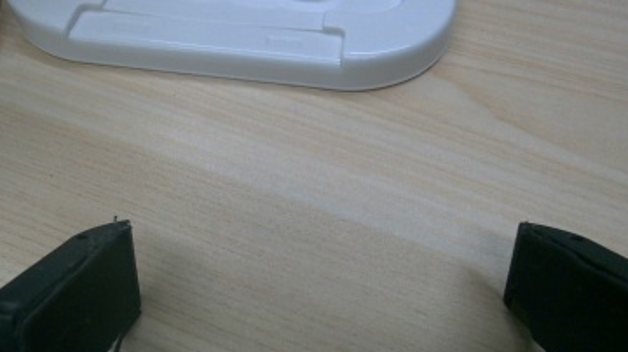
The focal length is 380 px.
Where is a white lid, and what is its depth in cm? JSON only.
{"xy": [330, 44], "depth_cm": 12.5}
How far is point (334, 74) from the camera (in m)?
0.125
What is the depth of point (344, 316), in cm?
9.6
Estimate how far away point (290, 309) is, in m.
0.097
